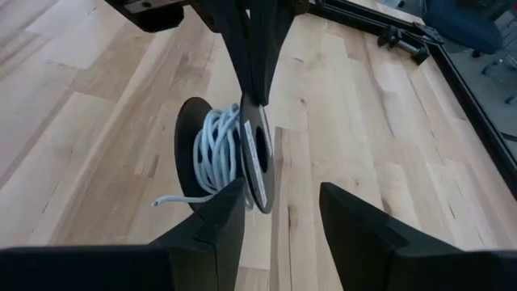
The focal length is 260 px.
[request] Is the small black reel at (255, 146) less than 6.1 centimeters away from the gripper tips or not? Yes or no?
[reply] yes
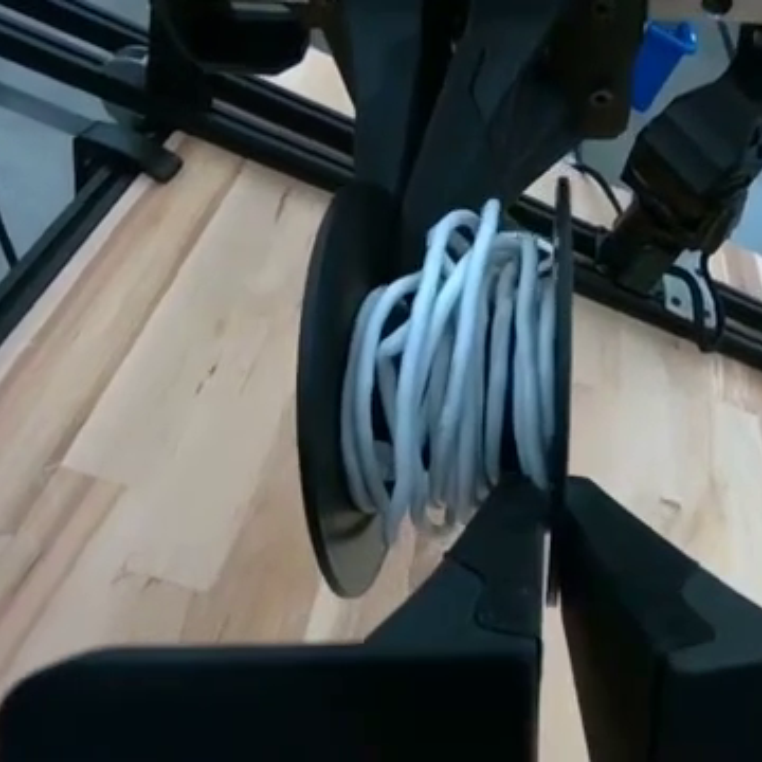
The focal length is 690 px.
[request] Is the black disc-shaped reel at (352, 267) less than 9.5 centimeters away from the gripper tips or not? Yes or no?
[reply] yes
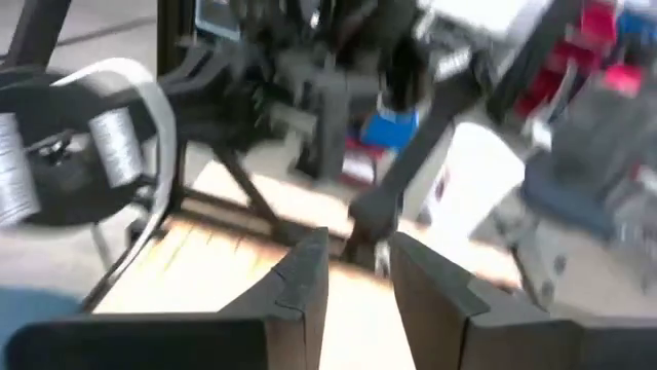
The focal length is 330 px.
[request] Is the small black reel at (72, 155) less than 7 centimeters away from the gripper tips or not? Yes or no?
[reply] no
